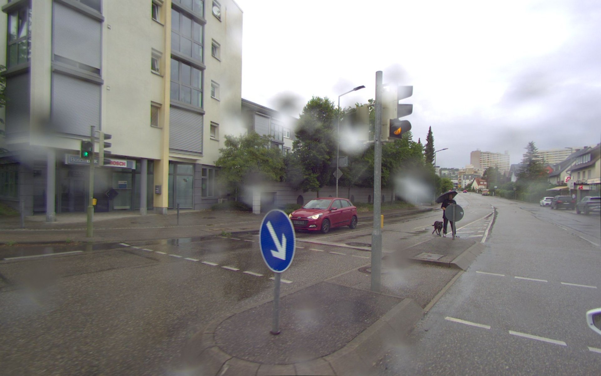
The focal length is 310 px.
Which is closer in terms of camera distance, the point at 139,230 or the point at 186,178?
the point at 139,230

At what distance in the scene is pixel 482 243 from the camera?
391 inches

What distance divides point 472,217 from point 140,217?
21.3 m

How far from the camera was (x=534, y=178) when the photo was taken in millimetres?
76622

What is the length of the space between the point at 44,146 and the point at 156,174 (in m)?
5.39

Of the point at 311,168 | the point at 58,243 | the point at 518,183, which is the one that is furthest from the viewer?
the point at 518,183

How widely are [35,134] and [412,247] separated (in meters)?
14.3

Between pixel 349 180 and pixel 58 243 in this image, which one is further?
pixel 349 180

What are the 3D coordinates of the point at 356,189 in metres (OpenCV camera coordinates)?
(5.95, -0.10, 33.97)

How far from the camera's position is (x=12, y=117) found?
42.5ft

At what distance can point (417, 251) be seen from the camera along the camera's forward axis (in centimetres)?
786

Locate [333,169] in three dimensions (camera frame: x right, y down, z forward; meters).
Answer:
(2.48, -1.56, 24.58)

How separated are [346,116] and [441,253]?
470cm

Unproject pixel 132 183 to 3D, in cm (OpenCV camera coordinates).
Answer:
(-981, -35, 1774)

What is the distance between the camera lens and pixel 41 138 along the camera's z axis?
12.2m

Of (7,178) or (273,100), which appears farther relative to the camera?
(7,178)

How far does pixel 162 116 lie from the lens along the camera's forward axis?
55.3 ft

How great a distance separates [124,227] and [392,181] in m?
30.4

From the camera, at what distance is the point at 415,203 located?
136 feet

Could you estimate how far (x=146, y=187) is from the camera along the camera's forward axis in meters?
18.5

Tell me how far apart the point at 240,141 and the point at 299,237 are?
10.3 meters

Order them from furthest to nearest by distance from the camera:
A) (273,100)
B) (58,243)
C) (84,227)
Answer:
(84,227) → (58,243) → (273,100)

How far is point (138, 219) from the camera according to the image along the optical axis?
14197 millimetres
